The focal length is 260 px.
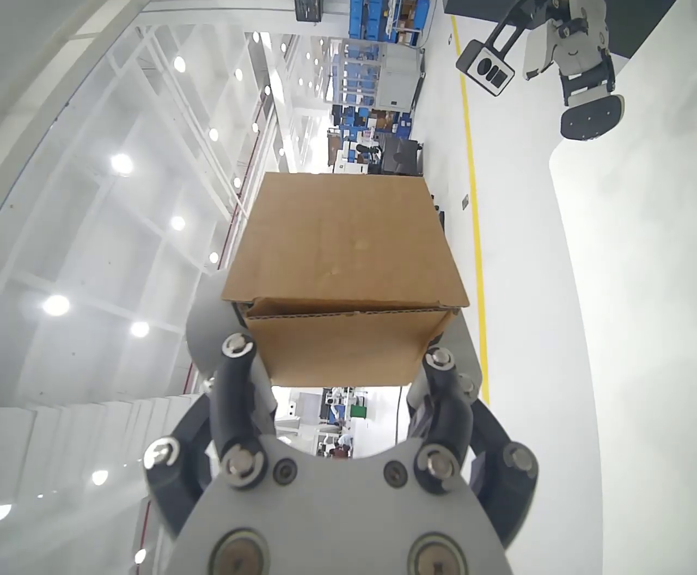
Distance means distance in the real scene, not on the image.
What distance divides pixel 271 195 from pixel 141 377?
25.453 ft

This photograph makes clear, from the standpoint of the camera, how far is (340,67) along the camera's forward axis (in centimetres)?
525.9

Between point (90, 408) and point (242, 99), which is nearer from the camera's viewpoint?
point (90, 408)

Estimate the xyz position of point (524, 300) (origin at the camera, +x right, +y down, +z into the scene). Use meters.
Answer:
(1.129, 0.060, 1.562)

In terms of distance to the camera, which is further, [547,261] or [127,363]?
[127,363]

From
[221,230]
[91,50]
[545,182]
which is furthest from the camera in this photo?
[221,230]

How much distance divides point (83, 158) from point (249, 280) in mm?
6510

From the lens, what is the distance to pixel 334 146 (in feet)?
24.31

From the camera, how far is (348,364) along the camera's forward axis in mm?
117

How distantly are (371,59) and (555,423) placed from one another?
21.872ft

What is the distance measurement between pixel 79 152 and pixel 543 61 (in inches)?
255.69

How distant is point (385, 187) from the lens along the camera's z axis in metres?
0.13

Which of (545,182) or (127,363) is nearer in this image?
(545,182)

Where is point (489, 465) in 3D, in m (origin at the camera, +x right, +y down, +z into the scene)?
(0.044, 0.051, 0.074)

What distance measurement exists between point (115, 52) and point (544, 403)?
7.90 metres

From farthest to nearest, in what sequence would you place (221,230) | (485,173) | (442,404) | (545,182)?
(221,230) > (485,173) > (545,182) > (442,404)

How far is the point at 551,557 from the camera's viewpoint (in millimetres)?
1047

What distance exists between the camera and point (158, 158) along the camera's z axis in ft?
18.80

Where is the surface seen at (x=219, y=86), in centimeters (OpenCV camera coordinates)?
(-340.8, -575.6, 701.3)

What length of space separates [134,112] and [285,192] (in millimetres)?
7393

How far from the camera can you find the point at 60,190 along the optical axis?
13.052 ft

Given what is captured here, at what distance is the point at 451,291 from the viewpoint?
9.2cm

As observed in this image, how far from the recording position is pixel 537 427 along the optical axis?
1.32 metres
